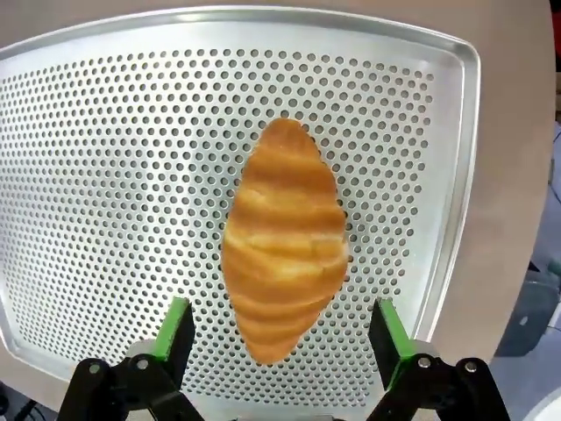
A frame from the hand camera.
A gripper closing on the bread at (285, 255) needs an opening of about 6.4 centimeters.
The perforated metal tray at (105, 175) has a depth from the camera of 19.0 centimeters.
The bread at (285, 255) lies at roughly 14.9 centimeters from the camera.
